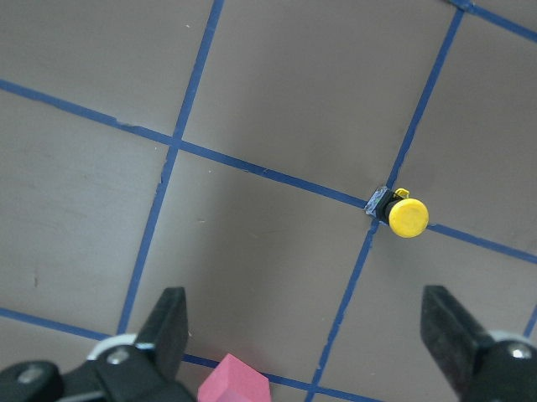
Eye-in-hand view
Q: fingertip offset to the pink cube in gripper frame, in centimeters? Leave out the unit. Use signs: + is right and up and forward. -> (-6.1, -20.7, 22.3)
